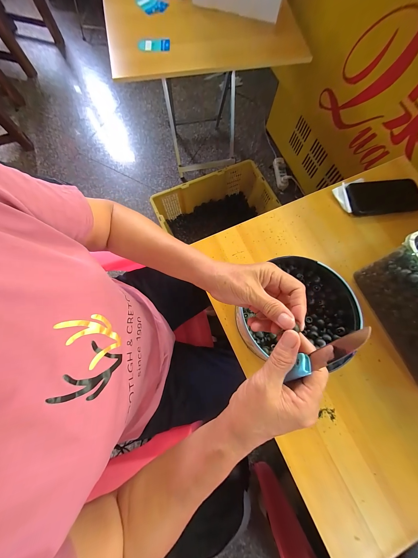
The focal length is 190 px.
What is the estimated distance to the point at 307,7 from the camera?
2.239ft

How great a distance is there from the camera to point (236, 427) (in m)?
0.191

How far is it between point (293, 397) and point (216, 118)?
54.53 inches

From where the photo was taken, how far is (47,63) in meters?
1.261

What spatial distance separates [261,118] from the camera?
1.128 m

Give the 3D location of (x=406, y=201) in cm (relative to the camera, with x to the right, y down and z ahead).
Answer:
(45.7, -17.9, 44.0)

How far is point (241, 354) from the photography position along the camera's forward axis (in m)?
0.351

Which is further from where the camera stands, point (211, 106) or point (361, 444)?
point (211, 106)

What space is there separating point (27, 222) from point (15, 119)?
164.5cm

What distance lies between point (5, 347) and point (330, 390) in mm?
448

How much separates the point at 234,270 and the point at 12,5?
8.933ft

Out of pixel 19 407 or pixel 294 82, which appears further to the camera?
pixel 294 82

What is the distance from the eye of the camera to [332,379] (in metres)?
0.345

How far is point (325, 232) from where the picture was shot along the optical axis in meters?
0.424

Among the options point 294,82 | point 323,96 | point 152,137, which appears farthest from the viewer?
point 152,137

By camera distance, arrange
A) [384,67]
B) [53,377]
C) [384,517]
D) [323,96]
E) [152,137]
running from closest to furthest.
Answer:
[53,377]
[384,517]
[384,67]
[323,96]
[152,137]

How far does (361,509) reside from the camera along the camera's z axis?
0.303 meters

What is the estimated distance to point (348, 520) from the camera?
0.984 feet

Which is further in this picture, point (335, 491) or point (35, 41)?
point (35, 41)

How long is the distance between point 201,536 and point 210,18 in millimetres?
1408

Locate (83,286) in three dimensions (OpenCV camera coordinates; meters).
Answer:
(-0.132, 0.008, 0.200)

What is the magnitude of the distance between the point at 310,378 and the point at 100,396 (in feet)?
0.701

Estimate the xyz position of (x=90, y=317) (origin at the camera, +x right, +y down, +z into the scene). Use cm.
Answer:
(-12.6, 4.2, 20.3)
